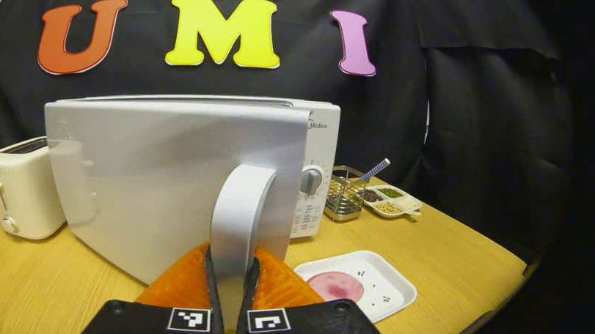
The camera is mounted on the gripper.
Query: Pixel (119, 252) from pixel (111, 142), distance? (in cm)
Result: That's roughly 13.8 cm.
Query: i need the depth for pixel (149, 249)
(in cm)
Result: The depth is 15.0 cm.
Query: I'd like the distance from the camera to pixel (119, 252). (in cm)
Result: 17.0 cm or so.
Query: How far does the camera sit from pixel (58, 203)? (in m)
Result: Looks like 0.223 m.
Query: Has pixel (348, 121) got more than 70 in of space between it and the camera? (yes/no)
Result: no
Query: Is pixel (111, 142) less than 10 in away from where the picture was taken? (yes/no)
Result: yes
